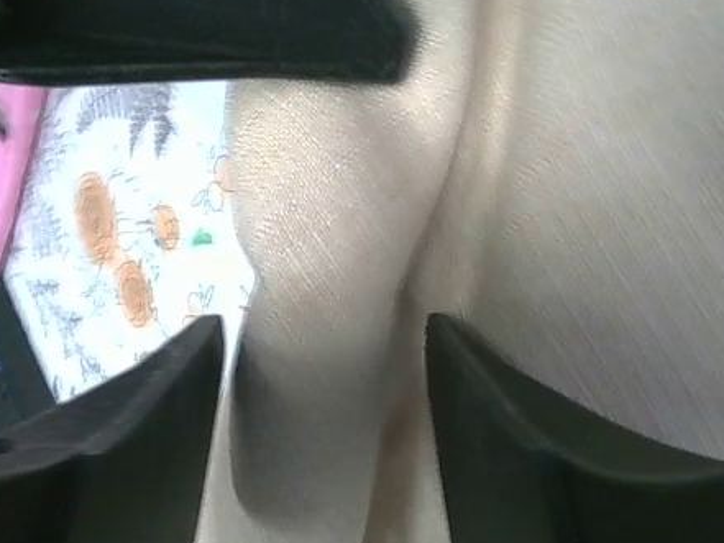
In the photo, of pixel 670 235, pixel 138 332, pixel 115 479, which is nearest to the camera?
pixel 115 479

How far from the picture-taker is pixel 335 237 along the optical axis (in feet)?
0.440

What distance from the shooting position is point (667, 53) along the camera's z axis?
4.45 inches

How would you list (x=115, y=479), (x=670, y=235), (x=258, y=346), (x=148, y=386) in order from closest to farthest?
(x=115, y=479) → (x=148, y=386) → (x=670, y=235) → (x=258, y=346)

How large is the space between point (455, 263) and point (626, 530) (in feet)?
0.331

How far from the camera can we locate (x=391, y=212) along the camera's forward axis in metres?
0.133

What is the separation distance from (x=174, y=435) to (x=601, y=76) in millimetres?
99

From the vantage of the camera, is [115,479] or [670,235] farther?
[670,235]

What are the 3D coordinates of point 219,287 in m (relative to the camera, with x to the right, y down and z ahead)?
(-0.048, 0.005, 0.215)

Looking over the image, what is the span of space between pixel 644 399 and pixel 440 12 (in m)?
0.084

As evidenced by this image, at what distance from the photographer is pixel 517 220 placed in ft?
0.452

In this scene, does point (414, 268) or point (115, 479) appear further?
point (414, 268)

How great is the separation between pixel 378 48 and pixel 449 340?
5.7cm

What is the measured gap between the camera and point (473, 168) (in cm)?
14.3

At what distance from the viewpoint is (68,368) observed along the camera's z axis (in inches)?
12.27

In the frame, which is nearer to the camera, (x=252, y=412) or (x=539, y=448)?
(x=539, y=448)

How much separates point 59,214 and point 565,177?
0.245 metres

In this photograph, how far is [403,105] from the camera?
12.9cm

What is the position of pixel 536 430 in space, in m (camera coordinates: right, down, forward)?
(0.022, 0.020, 0.082)

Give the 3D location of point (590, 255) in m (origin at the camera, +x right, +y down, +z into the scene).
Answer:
(0.045, -0.003, 0.128)

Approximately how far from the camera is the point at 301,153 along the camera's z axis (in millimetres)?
132

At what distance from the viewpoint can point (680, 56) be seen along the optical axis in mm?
112

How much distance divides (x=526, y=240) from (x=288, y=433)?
6.6 cm
